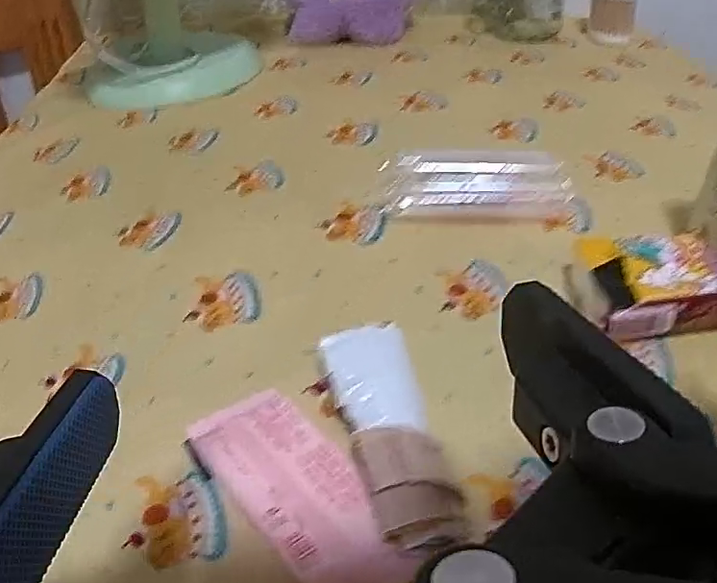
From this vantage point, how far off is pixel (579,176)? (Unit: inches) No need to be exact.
14 in
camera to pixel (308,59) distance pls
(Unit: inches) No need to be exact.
22 in
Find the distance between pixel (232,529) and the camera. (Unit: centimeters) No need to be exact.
19 cm
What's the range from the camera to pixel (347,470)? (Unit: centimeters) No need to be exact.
20 cm
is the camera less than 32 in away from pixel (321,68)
yep
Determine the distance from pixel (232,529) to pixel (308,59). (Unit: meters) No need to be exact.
0.48 m
